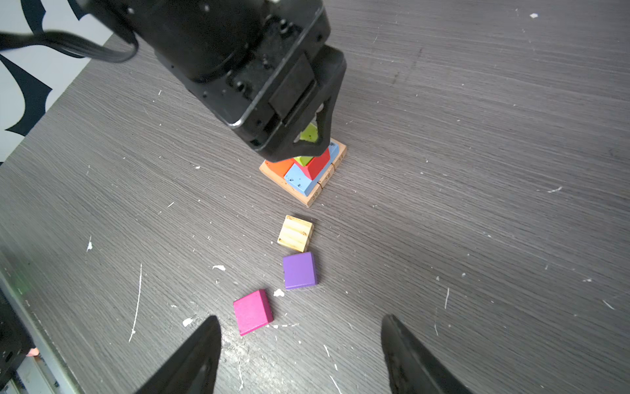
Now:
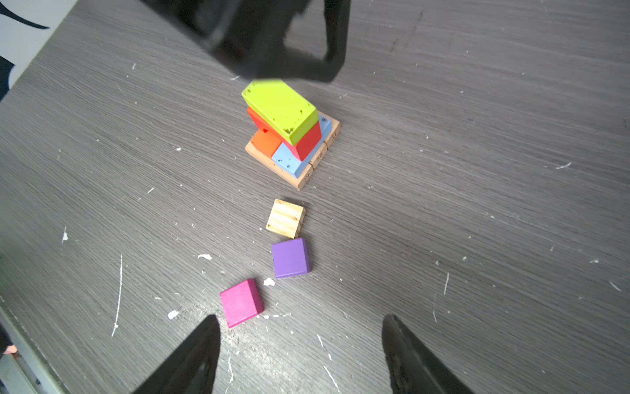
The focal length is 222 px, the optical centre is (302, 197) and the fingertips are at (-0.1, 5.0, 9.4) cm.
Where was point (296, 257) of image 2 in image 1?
[305, 269]
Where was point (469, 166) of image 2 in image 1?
[467, 188]
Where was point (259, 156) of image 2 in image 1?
[272, 176]
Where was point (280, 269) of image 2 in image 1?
[289, 281]
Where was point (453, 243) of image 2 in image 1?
[453, 260]
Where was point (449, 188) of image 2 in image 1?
[447, 208]
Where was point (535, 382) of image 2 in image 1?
out of view
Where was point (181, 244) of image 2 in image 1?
[197, 255]
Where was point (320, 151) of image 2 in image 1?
[328, 171]
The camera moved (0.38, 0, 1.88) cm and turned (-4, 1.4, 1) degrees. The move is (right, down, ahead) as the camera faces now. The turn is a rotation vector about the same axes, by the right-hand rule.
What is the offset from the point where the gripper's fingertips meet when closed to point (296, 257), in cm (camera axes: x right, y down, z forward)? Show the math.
Same point in image 1: (305, 269)
Lens distortion: small
With the camera's turn undone = (305, 269) rotated by (4, -1.4, -1) degrees = (301, 252)
Disparity in x = 301 - 296 = 5 px, too small to triangulate
Depth by eye ~ 19.7 cm
Right of the camera ~ -0.5 cm
Down from the camera ~ 4.9 cm
From the fingertips = (right, down, depth) - fingertips = (-0.5, 4.9, 19.7) - (-0.1, 5.0, 9.4) = (-0.4, -0.1, 10.3) cm
Is that point where the fingertips would close? no
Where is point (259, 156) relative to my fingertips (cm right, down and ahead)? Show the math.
Same point in image 1: (272, 176)
Lens distortion: small
With the camera's turn undone = (272, 176) rotated by (4, -1.4, -1) degrees = (266, 161)
Disparity in x = 266 - 259 = 7 px, too small to triangulate
Depth by eye ~ 23.4 cm
Right of the camera ~ -4.5 cm
Down from the camera ~ -4.1 cm
From the fingertips = (right, down, depth) - fingertips = (-4.5, -4.1, 23.4) - (-0.1, 5.0, 9.4) = (-4.4, -9.1, 14.0) cm
Is that point where the fingertips would close? no
